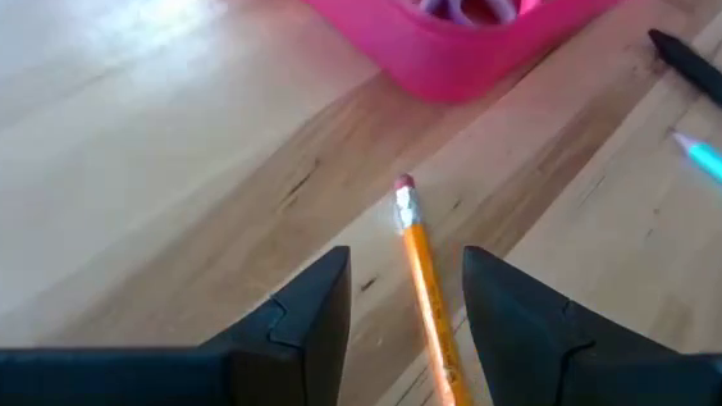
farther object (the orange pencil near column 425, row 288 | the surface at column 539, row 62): surface at column 539, row 62
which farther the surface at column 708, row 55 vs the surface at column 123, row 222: surface at column 708, row 55
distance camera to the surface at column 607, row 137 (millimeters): 173
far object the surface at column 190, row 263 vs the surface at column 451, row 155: surface at column 451, row 155
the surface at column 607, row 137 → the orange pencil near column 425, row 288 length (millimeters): 111
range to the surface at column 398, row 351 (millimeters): 124
